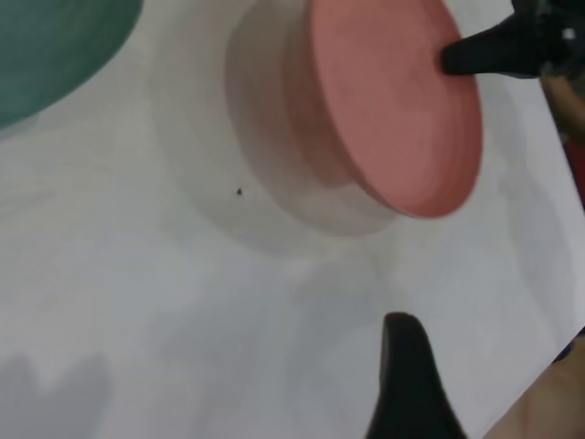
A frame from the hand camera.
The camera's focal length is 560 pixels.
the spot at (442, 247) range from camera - 49.9 centimetres
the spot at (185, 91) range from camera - 36.3 centimetres
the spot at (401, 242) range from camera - 46.5 centimetres
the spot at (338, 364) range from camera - 39.2 centimetres
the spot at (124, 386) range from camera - 29.6 centimetres
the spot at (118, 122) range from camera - 32.8 centimetres
